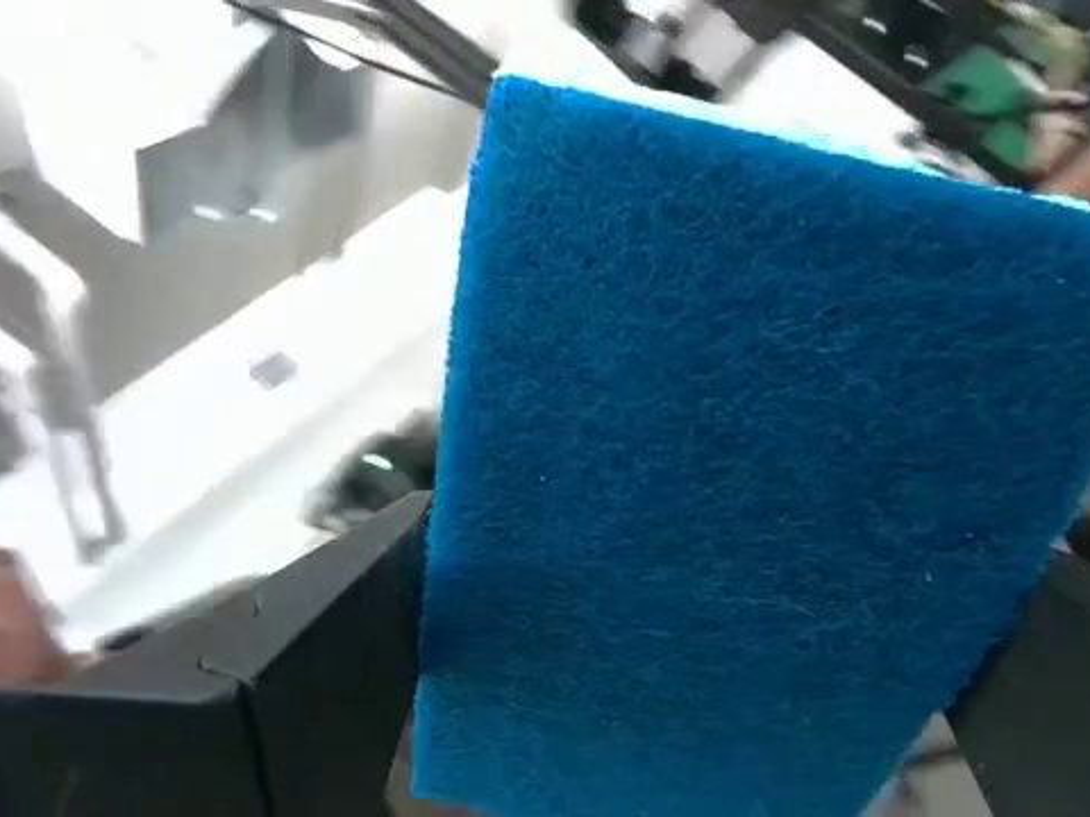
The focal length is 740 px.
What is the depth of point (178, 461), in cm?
305.8
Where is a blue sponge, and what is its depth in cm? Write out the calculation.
Position in the image: (798, 455)
Edge pixels: (444, 421), (1041, 570)
Size in pixels = sqrt((1041 - 444)**2 + (570 - 421)**2) = 615 px
Real size ~ 6.2 cm
Depth = focal length * real size / size in pixels = 740 * 6.2 / 615 = 7.5 cm
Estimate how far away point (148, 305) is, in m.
2.78
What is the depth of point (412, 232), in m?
3.65
